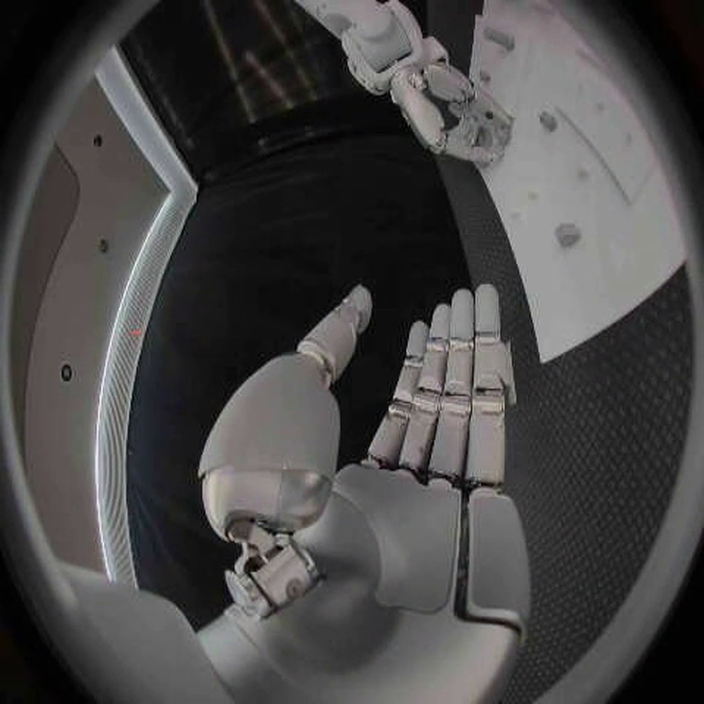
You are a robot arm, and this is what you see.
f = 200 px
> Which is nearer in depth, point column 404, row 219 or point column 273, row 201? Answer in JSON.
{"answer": "point column 404, row 219"}
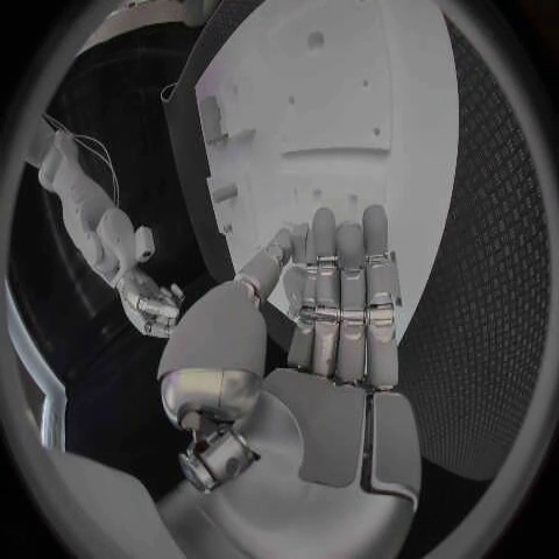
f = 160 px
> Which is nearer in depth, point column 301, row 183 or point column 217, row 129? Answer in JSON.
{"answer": "point column 301, row 183"}
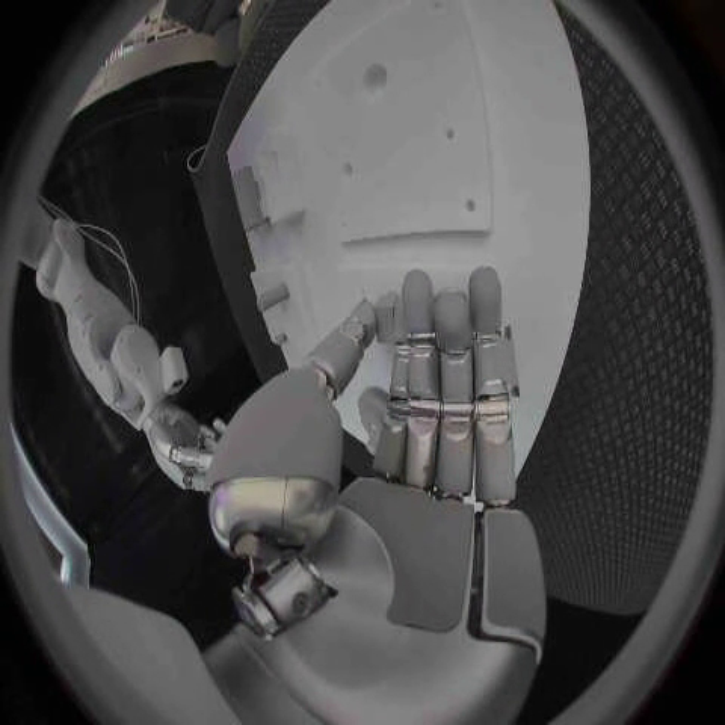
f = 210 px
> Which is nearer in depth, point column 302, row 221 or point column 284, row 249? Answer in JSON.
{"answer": "point column 302, row 221"}
